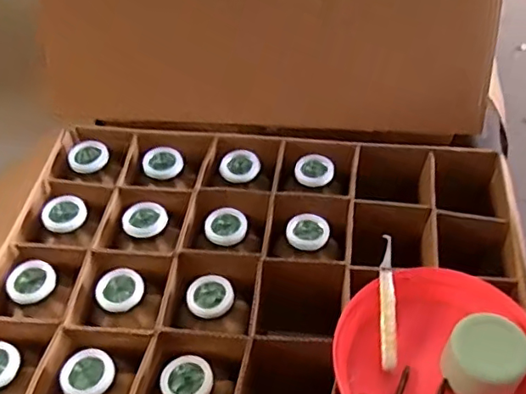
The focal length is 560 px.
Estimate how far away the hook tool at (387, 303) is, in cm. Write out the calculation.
Edges: (385, 234), (389, 371)
True size parallel to the image plane ≈ 15.8 cm
Size in pixels = √((389 - 385)² + (371 - 234)²) = 137 px
Depth = focal length · true size / size in pixels = 560 · 15.8 / 137 = 64.6 cm
